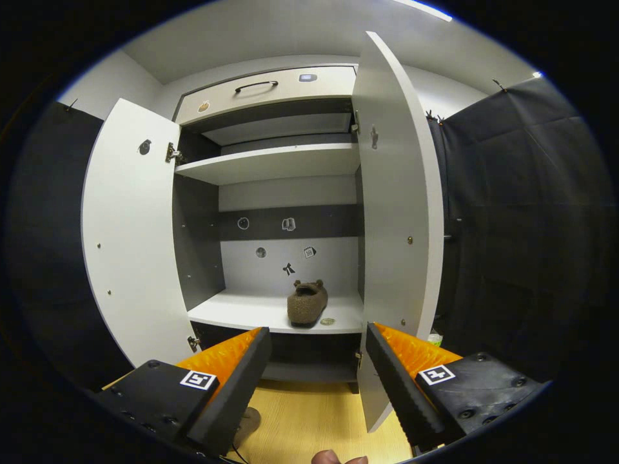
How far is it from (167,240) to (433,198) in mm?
530

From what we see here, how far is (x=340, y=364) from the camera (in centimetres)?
48.5

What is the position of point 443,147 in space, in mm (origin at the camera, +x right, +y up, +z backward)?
(850, 615, -1013)

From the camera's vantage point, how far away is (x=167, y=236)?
0.422 m

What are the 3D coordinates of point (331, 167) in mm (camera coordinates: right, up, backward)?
(64, 211, -570)

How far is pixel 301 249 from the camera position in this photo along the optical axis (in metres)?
0.708

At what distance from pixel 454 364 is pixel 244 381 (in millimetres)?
103

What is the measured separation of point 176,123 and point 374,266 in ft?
2.070

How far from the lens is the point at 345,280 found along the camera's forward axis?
69.4cm

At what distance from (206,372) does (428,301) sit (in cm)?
17.4

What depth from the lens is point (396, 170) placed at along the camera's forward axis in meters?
0.205

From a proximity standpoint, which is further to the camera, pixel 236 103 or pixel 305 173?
pixel 305 173

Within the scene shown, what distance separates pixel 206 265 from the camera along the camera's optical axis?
616mm

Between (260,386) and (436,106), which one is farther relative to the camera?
(436,106)

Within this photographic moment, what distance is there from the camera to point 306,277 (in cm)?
70.7

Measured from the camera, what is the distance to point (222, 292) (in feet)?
2.253

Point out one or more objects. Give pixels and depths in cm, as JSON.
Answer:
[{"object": "handle", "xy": [258, 84], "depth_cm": 39.9}]

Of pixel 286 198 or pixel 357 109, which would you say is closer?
pixel 357 109
